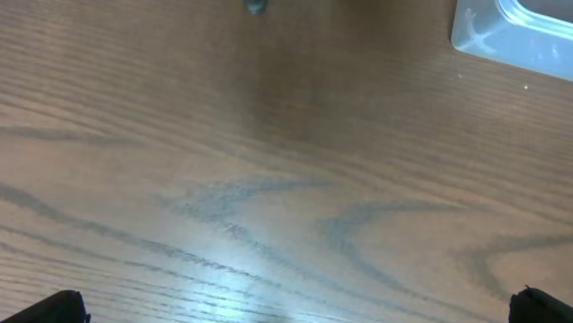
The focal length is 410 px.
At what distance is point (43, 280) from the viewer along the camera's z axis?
30.2 cm

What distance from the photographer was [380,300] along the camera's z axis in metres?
0.30

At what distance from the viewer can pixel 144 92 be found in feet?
1.00

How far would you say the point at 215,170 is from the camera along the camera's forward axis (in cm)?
30.4

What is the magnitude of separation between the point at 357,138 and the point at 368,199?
0.05 m

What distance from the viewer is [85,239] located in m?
0.30

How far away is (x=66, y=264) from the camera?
0.30m

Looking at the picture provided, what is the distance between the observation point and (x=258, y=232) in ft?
0.99

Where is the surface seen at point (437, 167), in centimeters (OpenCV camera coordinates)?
(11.5, 0.4, 30.4)

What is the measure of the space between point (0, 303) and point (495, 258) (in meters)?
0.37

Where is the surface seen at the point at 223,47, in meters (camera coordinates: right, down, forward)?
(-0.046, -0.084, 0.305)

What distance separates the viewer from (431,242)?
0.30m

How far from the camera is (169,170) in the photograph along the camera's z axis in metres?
0.30

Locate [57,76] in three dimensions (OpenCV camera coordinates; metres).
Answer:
(-0.166, -0.062, 0.305)

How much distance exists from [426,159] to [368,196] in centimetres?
5.2

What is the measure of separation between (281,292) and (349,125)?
0.13m

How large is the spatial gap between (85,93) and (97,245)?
110mm

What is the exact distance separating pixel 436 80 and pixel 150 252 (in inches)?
9.78
